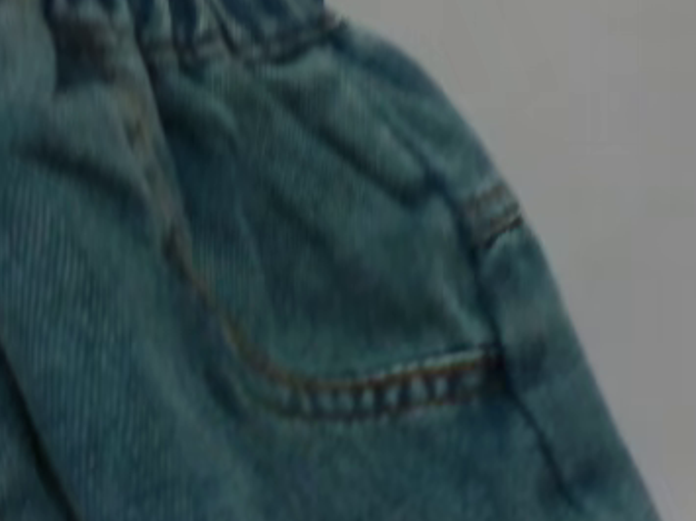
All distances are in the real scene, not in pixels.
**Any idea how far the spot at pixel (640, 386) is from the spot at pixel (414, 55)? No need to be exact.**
Straight line: 14 cm.

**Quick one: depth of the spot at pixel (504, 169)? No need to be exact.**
About 40 cm from the camera.

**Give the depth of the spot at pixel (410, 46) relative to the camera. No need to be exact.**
41 cm or so.

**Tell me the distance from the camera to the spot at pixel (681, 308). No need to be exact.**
About 38 cm from the camera.

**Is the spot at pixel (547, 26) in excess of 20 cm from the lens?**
Yes

